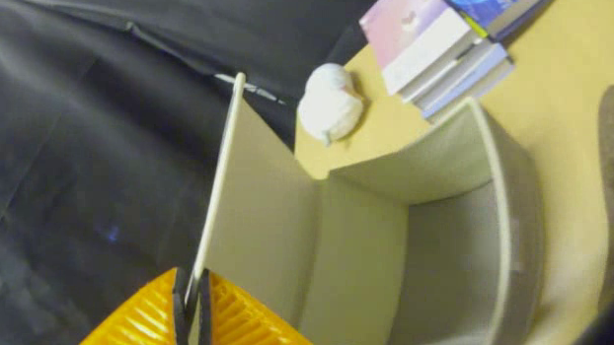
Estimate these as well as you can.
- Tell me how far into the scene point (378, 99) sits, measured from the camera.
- 62.9 cm
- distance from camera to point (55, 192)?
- 53.6 cm
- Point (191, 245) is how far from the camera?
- 68.7 cm
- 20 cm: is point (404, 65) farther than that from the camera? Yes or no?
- Yes
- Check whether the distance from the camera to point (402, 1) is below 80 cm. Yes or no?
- Yes
